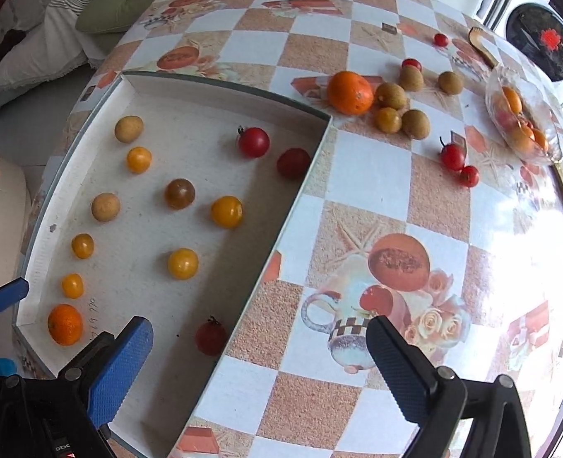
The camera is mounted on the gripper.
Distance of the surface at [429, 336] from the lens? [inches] 6.2 in
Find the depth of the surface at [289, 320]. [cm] 16.6 cm
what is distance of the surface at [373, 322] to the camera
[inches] 3.9 in
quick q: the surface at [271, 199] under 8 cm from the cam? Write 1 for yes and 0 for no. 0
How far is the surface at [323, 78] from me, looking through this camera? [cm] 20.5 cm
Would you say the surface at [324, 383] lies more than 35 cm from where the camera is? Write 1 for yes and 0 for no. 0
